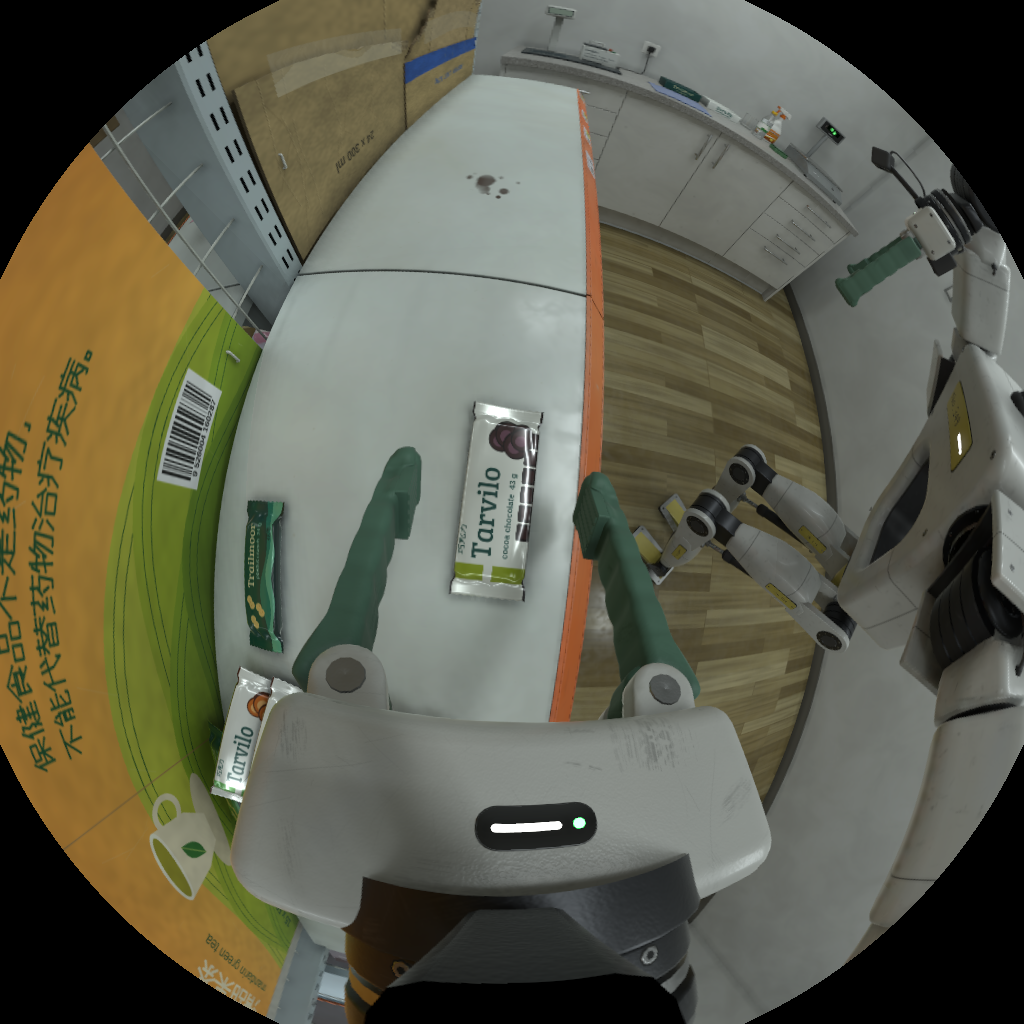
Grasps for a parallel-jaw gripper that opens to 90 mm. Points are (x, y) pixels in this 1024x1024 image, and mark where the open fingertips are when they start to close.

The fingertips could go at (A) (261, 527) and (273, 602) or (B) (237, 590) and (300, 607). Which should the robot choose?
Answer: B

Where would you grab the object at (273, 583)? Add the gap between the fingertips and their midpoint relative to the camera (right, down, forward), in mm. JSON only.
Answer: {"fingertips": [[241, 573], [294, 580]], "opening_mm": 50, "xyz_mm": [-175, 46, 195]}

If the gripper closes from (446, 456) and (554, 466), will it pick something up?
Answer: Yes

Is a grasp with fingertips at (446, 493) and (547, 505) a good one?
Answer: Yes

